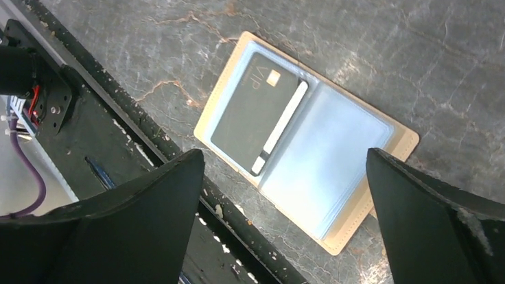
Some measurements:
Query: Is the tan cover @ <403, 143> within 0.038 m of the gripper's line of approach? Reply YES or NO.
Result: NO
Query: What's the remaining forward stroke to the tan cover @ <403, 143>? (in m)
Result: 0.029
